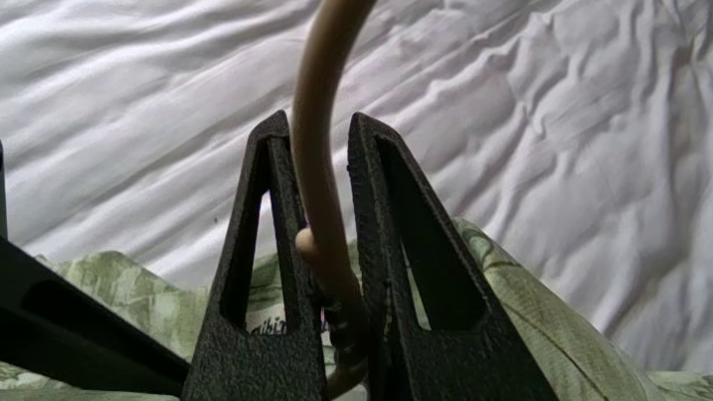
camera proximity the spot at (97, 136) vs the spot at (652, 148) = spot at (97, 136)
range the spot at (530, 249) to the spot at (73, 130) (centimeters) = 40.3
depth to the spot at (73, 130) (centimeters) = 51.8
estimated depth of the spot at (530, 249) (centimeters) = 57.4
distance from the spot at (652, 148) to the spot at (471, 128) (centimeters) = 16.6
